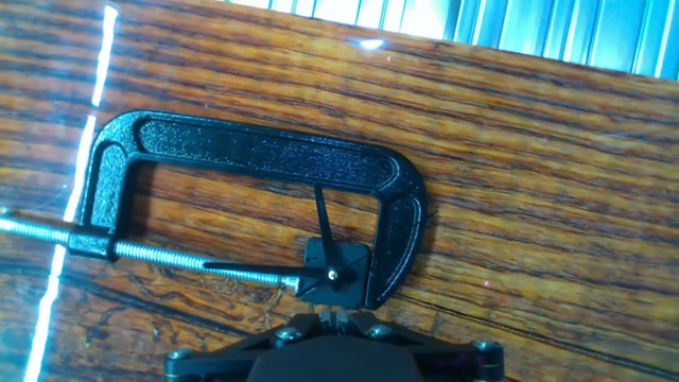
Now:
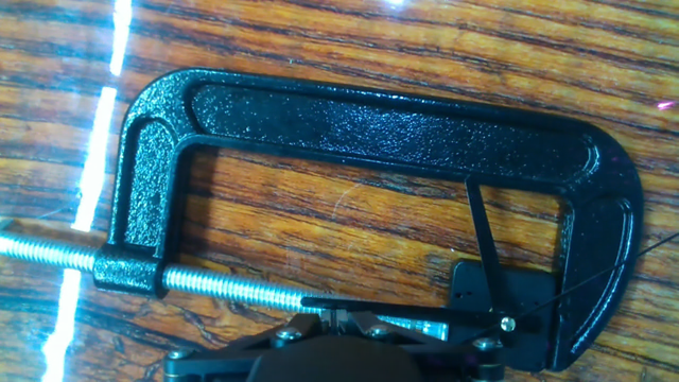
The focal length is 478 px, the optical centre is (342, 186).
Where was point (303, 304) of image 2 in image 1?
[206, 266]
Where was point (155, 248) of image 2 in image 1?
[110, 228]
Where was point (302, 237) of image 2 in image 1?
[212, 223]
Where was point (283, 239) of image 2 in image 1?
[199, 225]
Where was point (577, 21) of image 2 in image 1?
[390, 85]
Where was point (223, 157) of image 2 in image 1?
[159, 169]
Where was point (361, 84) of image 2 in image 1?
[253, 122]
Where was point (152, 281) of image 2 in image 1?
[106, 249]
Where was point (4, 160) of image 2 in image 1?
[11, 169]
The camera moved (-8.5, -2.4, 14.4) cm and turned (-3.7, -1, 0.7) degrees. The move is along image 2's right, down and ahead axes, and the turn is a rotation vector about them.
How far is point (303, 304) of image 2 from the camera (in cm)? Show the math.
In image 1: (206, 266)
Lens distortion: small
With the camera's turn undone = (206, 266) rotated by (3.7, 1, -0.7) degrees = (217, 236)
Disparity in x = 217 - 303 = -86 px
Pixels from centre = 217 - 342 = -125 px
Depth = (focal length × move right - pixels from centre × move ahead) / disparity = (478 × (-8.5) - (-125) × 14.4) / (-86) = (-4063 - (-1800)) / (-86) = -2263 / (-86) = 26.3 cm
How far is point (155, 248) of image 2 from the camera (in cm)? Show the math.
In image 1: (110, 228)
Lens distortion: small
With the camera's turn undone = (110, 228) rotated by (3.7, 1, -0.7) degrees = (121, 200)
Disparity in y = 200 - 248 = -48 px
Pixels from centre = 200 - 186 = 14 px
Depth = (focal length × move down - pixels from centre × move ahead) / disparity = (478 × (-2.4) - 14 × 14.4) / (-48) = (-1147.2 - 201.6) / (-48) = -1348.8 / (-48) = 28.1 cm
